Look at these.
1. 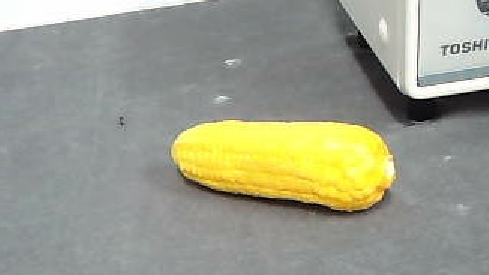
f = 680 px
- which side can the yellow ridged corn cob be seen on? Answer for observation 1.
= right
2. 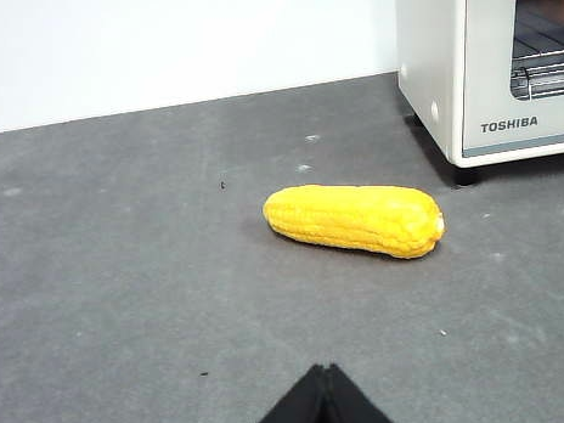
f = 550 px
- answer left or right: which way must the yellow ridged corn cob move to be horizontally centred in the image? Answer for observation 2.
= left
